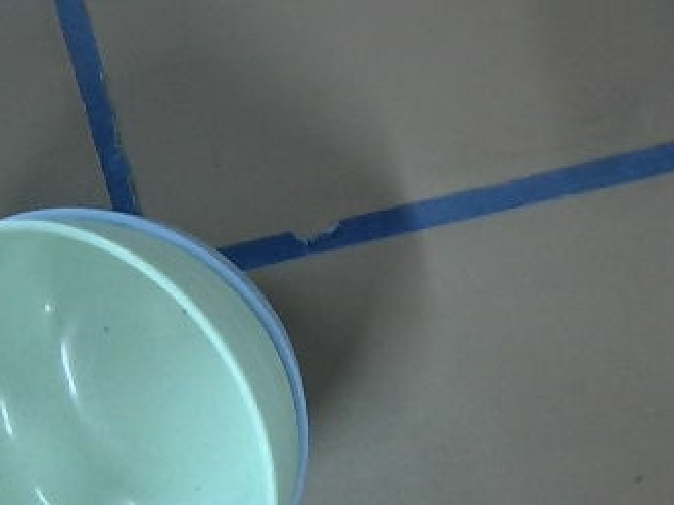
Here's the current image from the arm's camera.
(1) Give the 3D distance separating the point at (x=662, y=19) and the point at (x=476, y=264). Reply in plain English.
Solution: Approximately 10.1 cm.
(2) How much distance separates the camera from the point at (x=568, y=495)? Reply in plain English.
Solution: It's 33.8 cm away.
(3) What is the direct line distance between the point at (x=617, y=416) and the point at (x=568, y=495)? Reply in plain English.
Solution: They're about 3.4 cm apart.
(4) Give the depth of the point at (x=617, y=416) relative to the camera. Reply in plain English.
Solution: I'd estimate 33.0 cm.
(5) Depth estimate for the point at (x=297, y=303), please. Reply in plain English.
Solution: Its depth is about 33.6 cm.
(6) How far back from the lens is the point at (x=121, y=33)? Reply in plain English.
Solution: Estimated at 32.3 cm.
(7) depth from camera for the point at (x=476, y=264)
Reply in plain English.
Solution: Its depth is about 32.5 cm.
